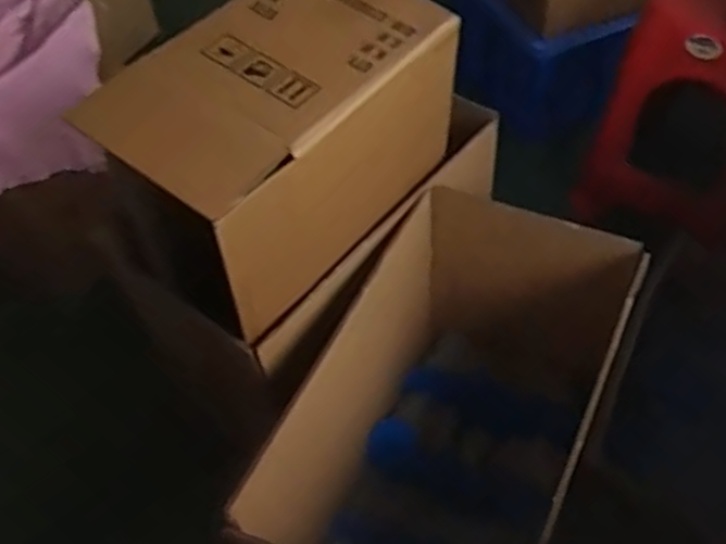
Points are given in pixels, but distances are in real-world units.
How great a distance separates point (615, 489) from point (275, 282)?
0.796 m

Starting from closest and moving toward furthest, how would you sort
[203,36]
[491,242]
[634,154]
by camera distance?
[203,36]
[491,242]
[634,154]

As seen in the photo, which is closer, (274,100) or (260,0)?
(274,100)

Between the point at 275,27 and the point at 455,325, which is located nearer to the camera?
the point at 275,27

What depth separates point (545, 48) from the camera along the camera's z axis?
1711 millimetres

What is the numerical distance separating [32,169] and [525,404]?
0.956 metres

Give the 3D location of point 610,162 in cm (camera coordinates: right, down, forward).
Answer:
(55.5, -24.6, 165.2)

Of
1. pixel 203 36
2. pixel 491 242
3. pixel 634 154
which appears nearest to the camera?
pixel 203 36

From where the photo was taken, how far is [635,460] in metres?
1.345

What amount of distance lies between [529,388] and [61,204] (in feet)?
3.092

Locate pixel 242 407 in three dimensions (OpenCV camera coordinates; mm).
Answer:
(-165, 189, 1071)

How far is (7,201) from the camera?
1430 millimetres

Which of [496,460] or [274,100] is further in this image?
[496,460]

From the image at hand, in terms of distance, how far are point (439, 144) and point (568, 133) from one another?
0.813 meters

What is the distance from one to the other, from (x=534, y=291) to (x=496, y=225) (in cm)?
13.7

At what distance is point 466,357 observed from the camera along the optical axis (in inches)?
49.50

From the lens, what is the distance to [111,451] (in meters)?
1.080

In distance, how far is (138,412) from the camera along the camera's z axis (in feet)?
3.546

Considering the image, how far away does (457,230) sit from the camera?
45.65 inches

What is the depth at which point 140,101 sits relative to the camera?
853 millimetres

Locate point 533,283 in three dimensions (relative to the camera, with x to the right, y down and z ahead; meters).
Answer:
(0.277, 0.019, 1.208)

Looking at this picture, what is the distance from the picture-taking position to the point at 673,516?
4.194 feet

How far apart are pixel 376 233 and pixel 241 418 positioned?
321 millimetres
